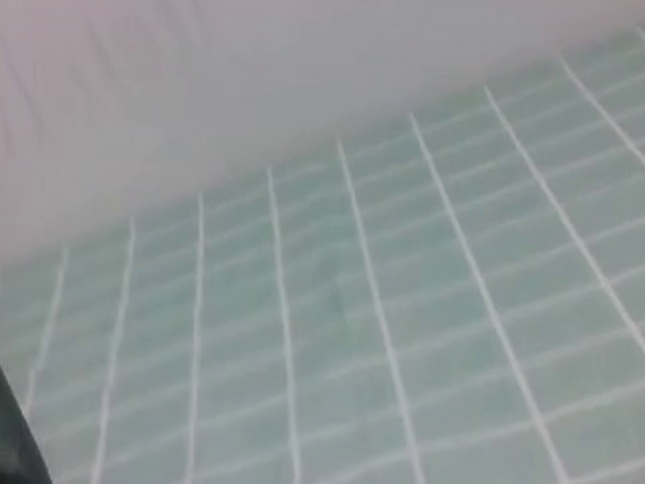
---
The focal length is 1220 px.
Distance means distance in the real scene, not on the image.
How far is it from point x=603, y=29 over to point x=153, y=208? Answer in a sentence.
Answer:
Point x=603, y=29 and point x=153, y=208 are 30.6 centimeters apart.
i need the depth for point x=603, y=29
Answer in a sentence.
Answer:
Point x=603, y=29 lies at roughly 76.7 centimeters from the camera.
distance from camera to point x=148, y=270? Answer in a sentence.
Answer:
Relative to the camera, point x=148, y=270 sits at a depth of 72.1 centimeters.
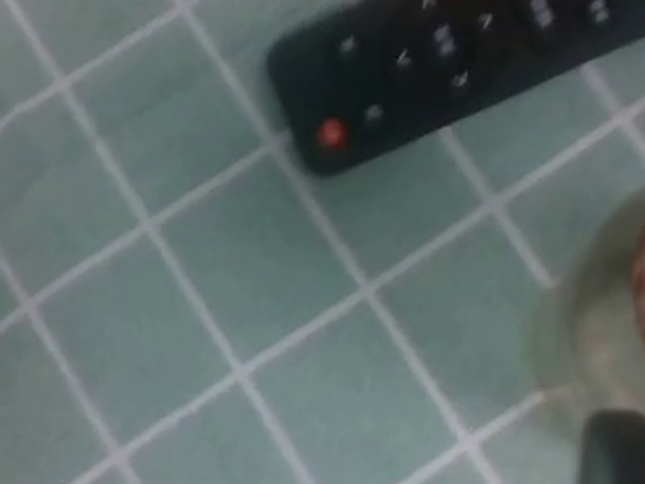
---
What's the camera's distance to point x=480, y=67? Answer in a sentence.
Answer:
The estimated depth of point x=480, y=67 from the camera is 33.5 centimeters.
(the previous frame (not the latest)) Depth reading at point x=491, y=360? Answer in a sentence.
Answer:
Relative to the camera, point x=491, y=360 sits at a depth of 52.4 centimeters.
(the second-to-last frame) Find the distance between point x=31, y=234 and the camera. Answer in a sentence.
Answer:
Measured from the camera, point x=31, y=234 is 80.3 centimeters away.
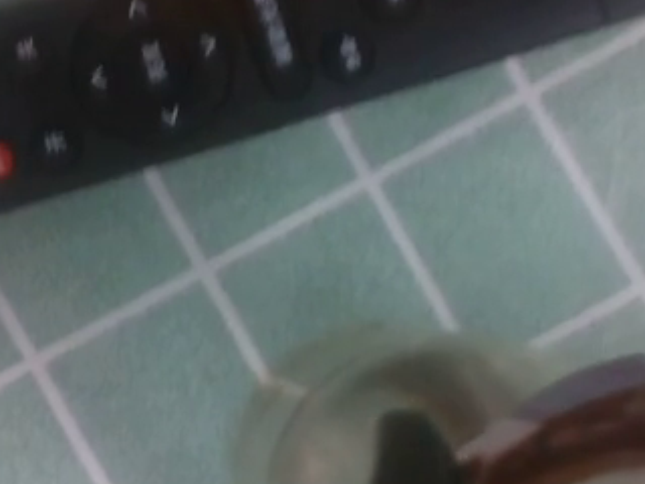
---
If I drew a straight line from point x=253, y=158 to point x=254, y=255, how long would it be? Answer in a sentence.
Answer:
The segment joining point x=253, y=158 and point x=254, y=255 has a length of 2.1 centimeters.
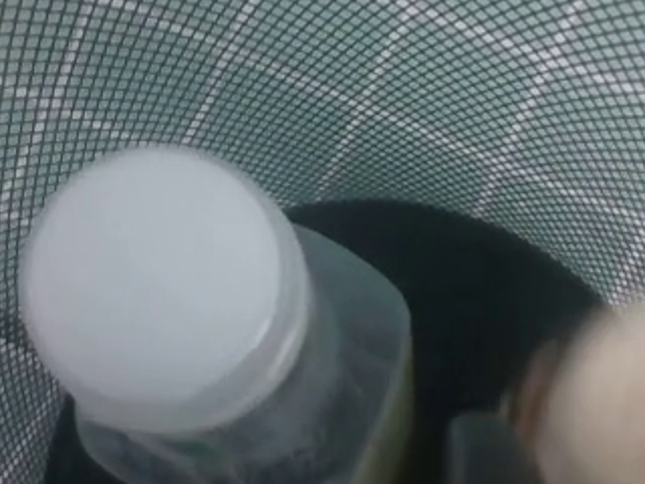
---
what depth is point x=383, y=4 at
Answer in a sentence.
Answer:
The camera's distance to point x=383, y=4 comes out to 40.9 centimeters.
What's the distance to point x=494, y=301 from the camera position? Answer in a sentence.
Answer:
The distance between the lens and point x=494, y=301 is 35.9 centimeters.
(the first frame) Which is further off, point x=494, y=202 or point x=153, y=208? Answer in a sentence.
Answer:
Of point x=494, y=202 and point x=153, y=208, the one with the larger depth is point x=153, y=208.
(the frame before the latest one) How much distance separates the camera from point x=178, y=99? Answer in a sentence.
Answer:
Looking through the camera, point x=178, y=99 is about 25.5 centimeters away.
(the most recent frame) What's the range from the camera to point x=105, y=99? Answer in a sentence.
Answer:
The distance between the lens and point x=105, y=99 is 40.7 centimeters.
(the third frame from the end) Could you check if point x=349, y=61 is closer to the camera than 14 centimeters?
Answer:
No.
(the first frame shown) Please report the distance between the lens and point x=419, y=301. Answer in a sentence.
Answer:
From where the picture was taken, point x=419, y=301 is about 58.6 centimeters away.
